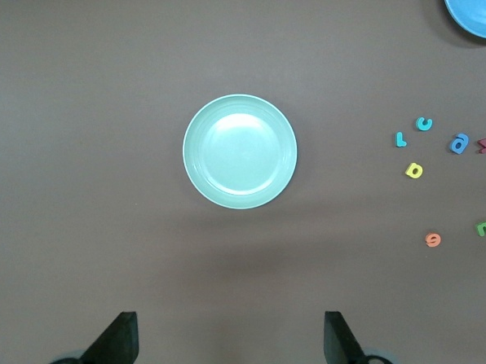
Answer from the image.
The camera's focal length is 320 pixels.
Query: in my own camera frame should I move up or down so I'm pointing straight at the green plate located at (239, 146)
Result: up
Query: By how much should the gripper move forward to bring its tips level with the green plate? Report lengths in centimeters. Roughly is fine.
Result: 41
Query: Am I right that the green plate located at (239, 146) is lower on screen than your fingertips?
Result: no
